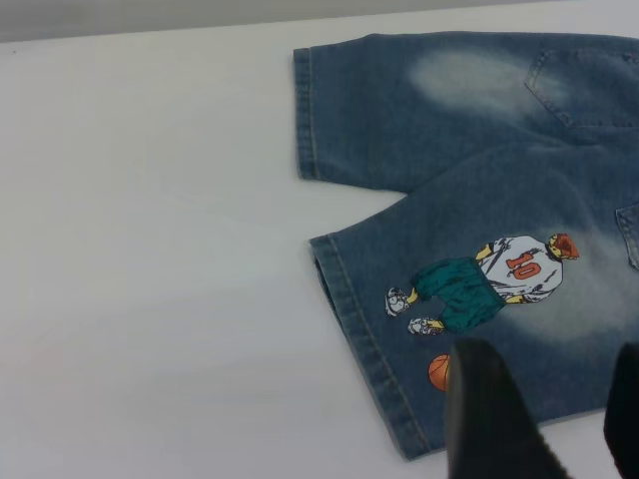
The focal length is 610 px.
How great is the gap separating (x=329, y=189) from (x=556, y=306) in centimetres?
21.8

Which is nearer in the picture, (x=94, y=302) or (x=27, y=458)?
(x=27, y=458)

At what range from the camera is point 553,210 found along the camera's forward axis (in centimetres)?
53.3

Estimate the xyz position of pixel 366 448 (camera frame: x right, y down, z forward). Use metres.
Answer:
(0.032, 0.145, 0.426)

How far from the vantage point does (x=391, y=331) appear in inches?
18.69

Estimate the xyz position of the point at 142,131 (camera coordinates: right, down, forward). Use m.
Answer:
(-0.171, -0.104, 0.599)

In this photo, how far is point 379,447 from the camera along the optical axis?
1.399 feet

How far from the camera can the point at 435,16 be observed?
2.366 ft

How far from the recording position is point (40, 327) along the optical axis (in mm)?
474

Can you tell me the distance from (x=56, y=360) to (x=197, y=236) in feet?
0.478

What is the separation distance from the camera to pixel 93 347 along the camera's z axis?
0.466 metres

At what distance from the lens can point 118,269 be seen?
507mm

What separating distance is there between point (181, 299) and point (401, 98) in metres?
0.302

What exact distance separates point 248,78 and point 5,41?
0.282m

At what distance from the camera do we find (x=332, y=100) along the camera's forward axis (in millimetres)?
630

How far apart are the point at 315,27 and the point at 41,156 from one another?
0.327m

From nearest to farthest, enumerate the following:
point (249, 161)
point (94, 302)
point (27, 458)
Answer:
1. point (27, 458)
2. point (94, 302)
3. point (249, 161)

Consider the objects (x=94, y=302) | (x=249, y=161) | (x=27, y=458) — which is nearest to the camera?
(x=27, y=458)

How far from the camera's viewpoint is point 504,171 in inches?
21.96

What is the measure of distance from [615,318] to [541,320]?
5.7 centimetres

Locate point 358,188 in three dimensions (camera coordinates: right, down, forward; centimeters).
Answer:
(3.6, -4.7, 56.5)

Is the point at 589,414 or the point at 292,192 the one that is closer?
the point at 589,414

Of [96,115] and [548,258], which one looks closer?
[548,258]
